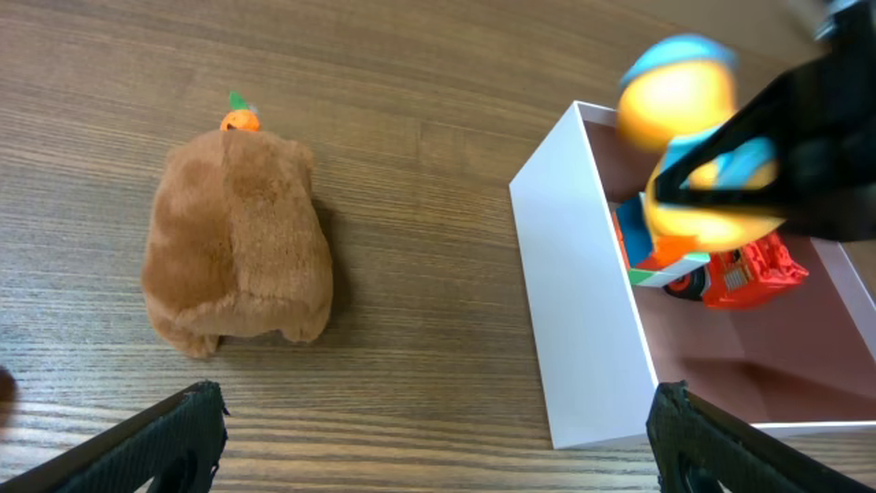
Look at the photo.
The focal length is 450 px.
Operator: How far to the left or right of where the gripper is pointing is the box at <774, 360>? Use cm. A rough figure will do. Answer in JSON. Count right as positive.
Robot: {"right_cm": 23}
Operator: How far to the left or right of where the gripper is pointing is the brown plush toy at <238, 259>? Use cm. A rough figure will do. Answer in JSON. Count right as positive.
Robot: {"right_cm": -8}
Operator: what's the forward distance to the box at <774, 360> from the fingertips along the gripper's pointing direction
Use cm. A rough figure will do. Answer in JSON.
Robot: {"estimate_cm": 17}
Operator: How much more must the gripper move forward for its fingers to be level with the brown plush toy at <238, 259>? Use cm. A rough figure will do. Answer in JSON.
Robot: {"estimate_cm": 8}
